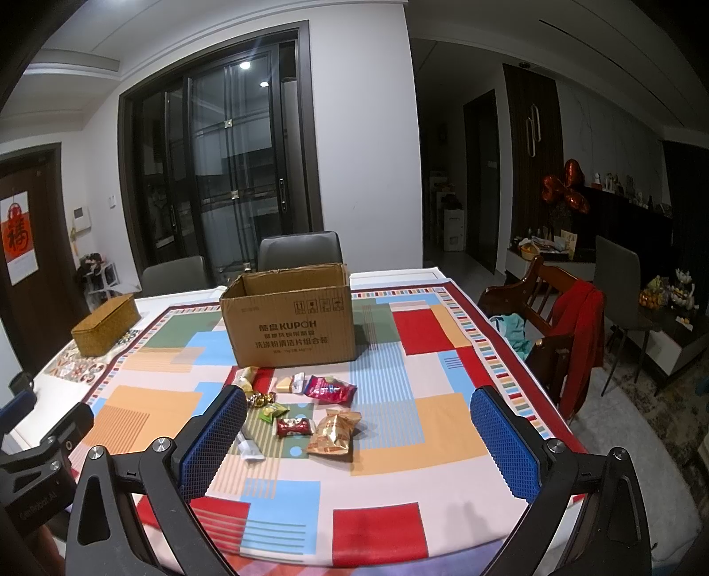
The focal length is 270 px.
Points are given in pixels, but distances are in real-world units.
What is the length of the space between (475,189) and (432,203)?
29.53 inches

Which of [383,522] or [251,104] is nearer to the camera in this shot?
[383,522]

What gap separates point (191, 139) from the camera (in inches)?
53.07

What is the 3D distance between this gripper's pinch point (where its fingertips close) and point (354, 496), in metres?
0.232

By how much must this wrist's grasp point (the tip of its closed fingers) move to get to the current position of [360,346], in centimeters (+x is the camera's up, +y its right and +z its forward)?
(-4.7, 0.3, 42.0)

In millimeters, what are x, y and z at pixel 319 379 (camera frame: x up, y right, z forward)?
(-119, -63, 426)

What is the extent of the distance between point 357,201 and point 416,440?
140.5 centimetres

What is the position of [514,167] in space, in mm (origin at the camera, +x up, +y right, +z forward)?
(1286, 1452, 2008)

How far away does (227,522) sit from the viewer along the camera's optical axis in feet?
0.716

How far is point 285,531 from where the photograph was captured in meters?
0.219

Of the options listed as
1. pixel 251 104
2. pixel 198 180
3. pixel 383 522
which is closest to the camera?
pixel 383 522

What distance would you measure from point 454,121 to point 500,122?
1.285 metres

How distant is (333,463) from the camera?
0.311 m

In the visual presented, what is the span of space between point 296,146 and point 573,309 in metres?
1.623

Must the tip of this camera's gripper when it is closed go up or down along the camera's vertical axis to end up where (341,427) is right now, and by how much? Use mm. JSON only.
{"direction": "down", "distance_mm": 121}

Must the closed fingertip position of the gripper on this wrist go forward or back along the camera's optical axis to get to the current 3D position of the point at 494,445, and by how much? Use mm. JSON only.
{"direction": "back", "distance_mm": 47}

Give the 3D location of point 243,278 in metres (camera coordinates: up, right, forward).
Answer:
(0.058, -0.253, 0.562)

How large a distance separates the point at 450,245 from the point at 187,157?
3307 millimetres

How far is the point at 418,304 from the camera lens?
0.698 metres

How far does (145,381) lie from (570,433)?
80.1 cm

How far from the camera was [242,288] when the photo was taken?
55.6cm

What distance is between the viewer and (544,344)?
1.804 ft

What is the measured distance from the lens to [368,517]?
237mm

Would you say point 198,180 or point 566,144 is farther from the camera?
point 566,144

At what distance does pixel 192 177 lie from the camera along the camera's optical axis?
4.790 ft

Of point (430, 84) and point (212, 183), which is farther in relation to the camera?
point (430, 84)

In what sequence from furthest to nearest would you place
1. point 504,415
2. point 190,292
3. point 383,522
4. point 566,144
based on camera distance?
point 566,144 > point 190,292 > point 383,522 > point 504,415
